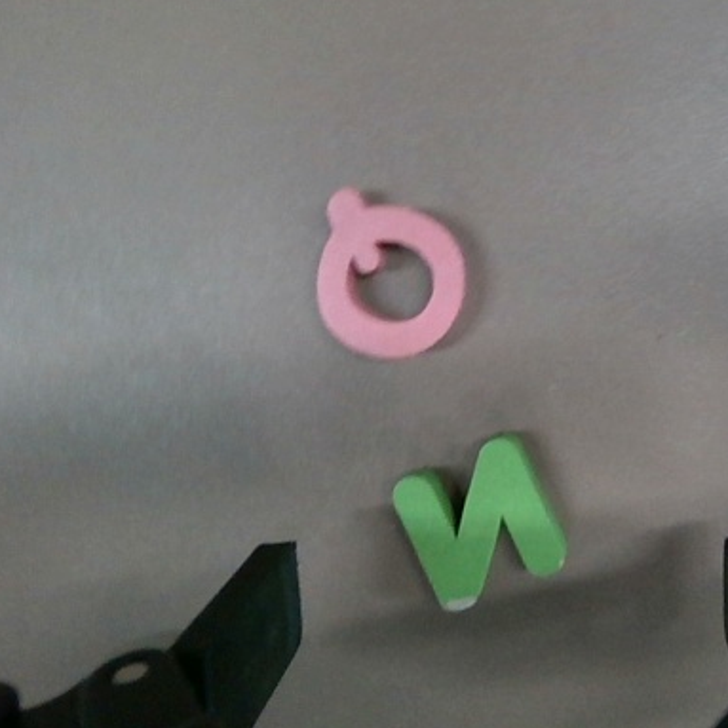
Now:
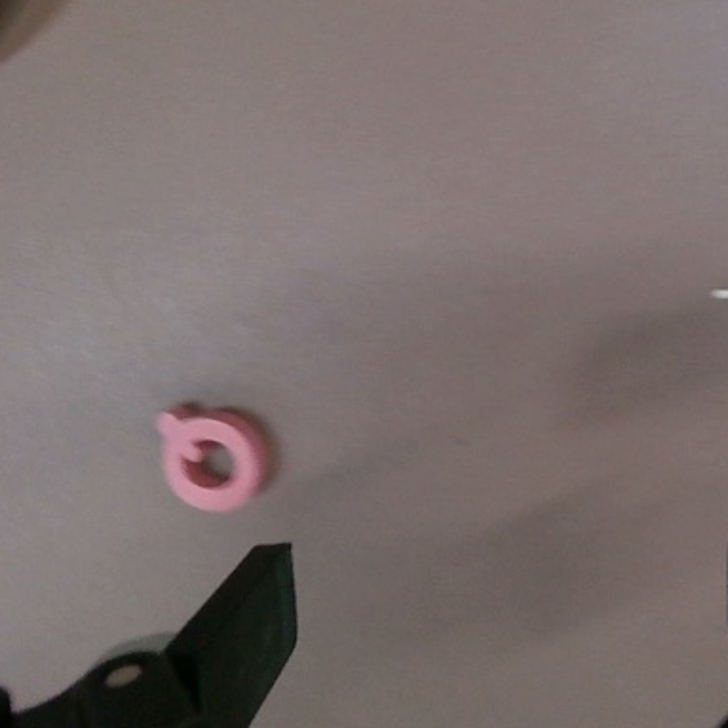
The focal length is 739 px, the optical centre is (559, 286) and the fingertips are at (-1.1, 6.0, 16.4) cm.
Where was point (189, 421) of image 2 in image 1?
[377, 209]
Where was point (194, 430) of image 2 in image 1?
[382, 225]
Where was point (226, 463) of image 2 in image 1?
[404, 290]
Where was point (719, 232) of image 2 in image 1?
out of view
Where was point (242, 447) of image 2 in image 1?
[445, 265]
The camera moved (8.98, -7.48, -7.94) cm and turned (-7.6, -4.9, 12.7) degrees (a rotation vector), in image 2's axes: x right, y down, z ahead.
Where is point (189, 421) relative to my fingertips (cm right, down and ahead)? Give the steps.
Match in image 1: (377, 209)
Lens distortion: small
With the camera's turn undone = (377, 209) rotated by (7.6, 4.9, -12.7) degrees = (416, 147)
Shift in y = 147 - 421 = -274 px
Pixels from centre = 147 - 286 = -139 px
Depth = (focal length * move down - pixels from centre * move ahead) / shift = (739 * (-7.48) - (-139) * (-7.94)) / (-274) = (-5527.72 - 1103.66) / (-274) = -6631.38 / (-274) = 24.2 cm
Right of the camera: about -12.3 cm
Down from the camera: about 4.5 cm
Offset = (right, down, depth) - fingertips = (-12.3, 4.5, 24.2) - (-1.1, 6.0, 16.4) = (-11.2, -1.5, 7.8) cm
Between the fingers? no
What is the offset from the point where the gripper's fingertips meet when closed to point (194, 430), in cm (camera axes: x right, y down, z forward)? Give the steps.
Match in image 1: (382, 225)
Lens distortion: small
With the camera's turn undone = (382, 225) rotated by (7.6, 4.9, -12.7) degrees = (425, 161)
Shift in y = 161 - 430 = -269 px
Pixels from centre = 161 - 286 = -125 px
Depth = (focal length * move down - pixels from centre * move ahead) / shift = (739 * (-7.48) - (-125) * (-7.94)) / (-269) = (-5527.72 - 992.5) / (-269) = -6520.22 / (-269) = 24.2 cm
Right of the camera: about -12.1 cm
Down from the camera: about 4.8 cm
Offset = (right, down, depth) - fingertips = (-12.1, 4.8, 24.2) - (-1.1, 6.0, 16.4) = (-11.0, -1.2, 7.8) cm
Between the fingers? no
